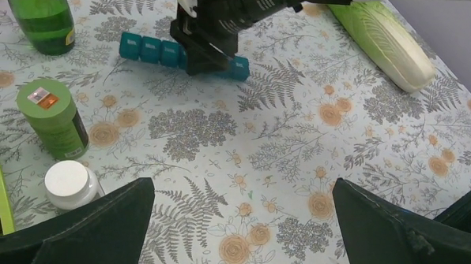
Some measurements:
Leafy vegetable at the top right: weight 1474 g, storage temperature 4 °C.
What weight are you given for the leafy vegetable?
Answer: The leafy vegetable is listed as weighing 1474 g.
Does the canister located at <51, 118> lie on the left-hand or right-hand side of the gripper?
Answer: Hmm, left.
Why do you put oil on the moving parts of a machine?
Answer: Oil reduces friction, so the parts move smoothly and wear out more slowly.
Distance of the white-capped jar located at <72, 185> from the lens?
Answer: Its depth is about 30.3 cm.
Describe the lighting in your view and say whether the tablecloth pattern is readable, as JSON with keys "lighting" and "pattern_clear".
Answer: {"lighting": "bright and even", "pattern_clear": true}
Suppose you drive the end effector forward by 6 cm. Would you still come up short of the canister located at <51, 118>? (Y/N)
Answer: Y
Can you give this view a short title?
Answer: Robot grippers over a floral tablecloth
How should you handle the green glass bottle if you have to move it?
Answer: Grip gently and keep it upright
